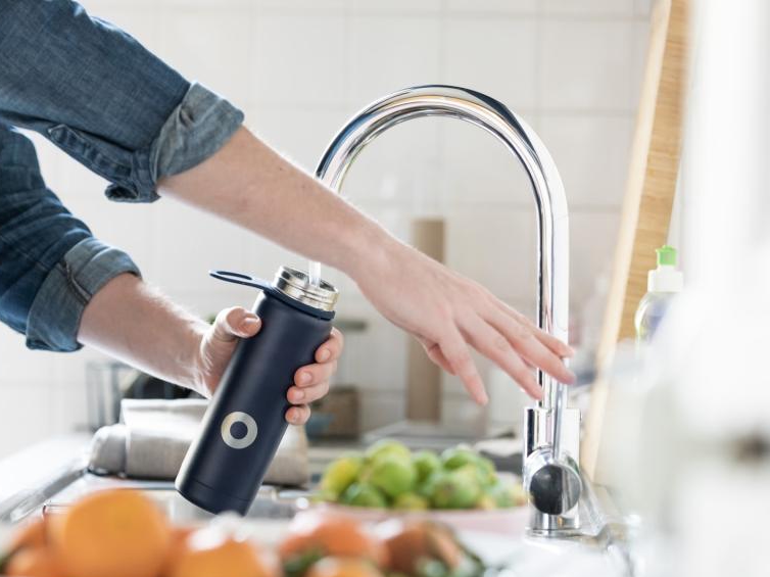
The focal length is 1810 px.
The true width of the navy water bottle @ [256, 392] is 0.07 m.
From where the picture was taken, the navy water bottle @ [256, 392] is about 1.70 m away.
Measured along its longest side, the navy water bottle @ [256, 392] is about 0.24 m.
